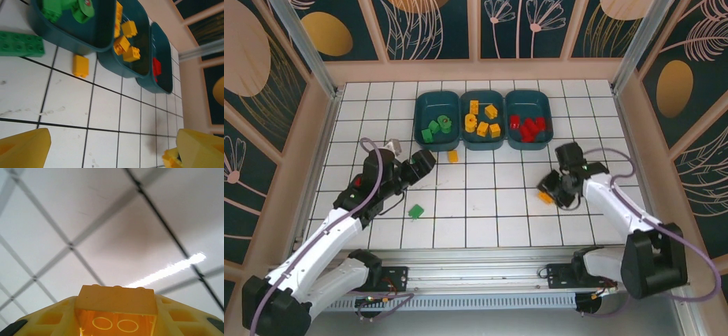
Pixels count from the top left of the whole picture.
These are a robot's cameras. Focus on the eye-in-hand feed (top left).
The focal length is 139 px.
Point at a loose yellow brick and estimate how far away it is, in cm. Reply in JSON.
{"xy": [80, 66], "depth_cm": 28.8}
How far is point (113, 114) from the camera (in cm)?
35.4
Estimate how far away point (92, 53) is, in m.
0.339
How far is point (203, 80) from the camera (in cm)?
75.5
